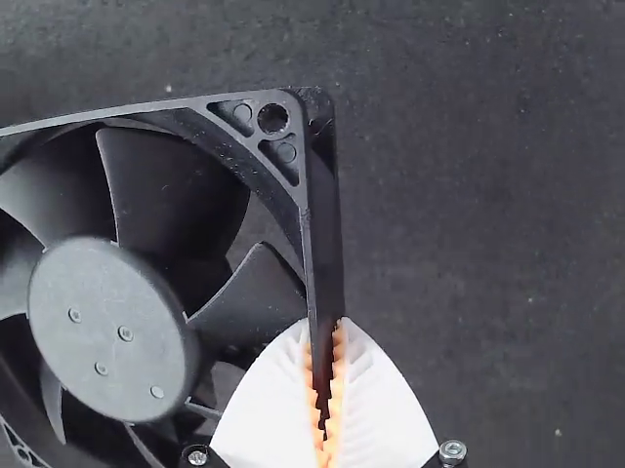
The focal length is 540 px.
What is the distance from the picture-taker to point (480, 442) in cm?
24.4

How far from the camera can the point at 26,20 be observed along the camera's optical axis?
8.94 inches

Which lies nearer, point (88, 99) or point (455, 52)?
point (455, 52)

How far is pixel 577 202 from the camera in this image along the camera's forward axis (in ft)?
0.71

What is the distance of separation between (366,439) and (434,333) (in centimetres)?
13.3

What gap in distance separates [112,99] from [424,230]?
15.7cm

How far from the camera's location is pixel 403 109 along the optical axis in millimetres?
219

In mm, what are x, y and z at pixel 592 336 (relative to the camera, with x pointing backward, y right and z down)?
(-228, 133, 45)

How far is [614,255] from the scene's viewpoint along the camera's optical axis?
220mm

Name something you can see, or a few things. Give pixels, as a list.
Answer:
- fan (147, 293)

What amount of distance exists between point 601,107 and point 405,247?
0.12 m

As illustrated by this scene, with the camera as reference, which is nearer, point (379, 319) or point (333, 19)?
point (333, 19)

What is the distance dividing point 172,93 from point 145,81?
1.5cm

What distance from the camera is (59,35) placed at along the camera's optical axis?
0.745ft

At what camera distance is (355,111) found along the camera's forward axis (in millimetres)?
221

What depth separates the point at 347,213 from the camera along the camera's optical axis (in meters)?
0.23

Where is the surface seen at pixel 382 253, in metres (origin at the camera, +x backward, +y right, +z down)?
(-0.233, 0.027, 0.004)
